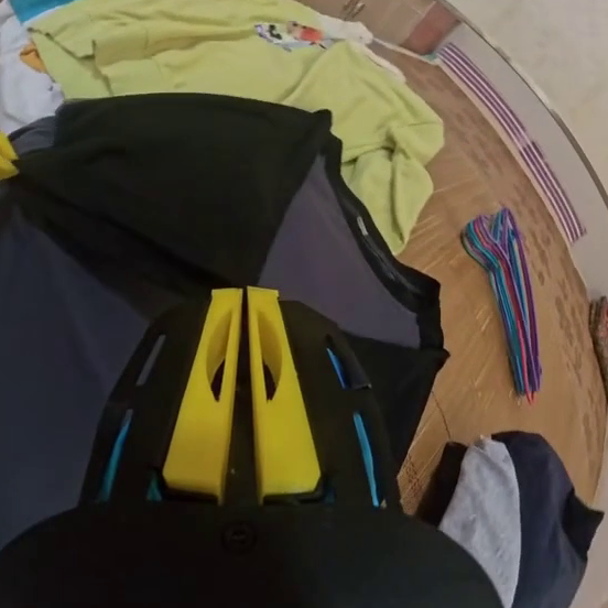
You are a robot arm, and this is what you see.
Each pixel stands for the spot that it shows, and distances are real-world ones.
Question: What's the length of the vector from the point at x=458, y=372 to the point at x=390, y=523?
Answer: approx. 49.0 centimetres

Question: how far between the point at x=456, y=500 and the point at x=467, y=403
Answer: approx. 20.1 centimetres

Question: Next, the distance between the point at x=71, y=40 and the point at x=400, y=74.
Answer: approx. 76.7 centimetres

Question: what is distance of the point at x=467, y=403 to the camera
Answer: approx. 46.7 centimetres

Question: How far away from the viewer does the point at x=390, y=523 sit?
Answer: approx. 5.0 centimetres

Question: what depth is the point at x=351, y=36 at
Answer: approx. 61.6 centimetres

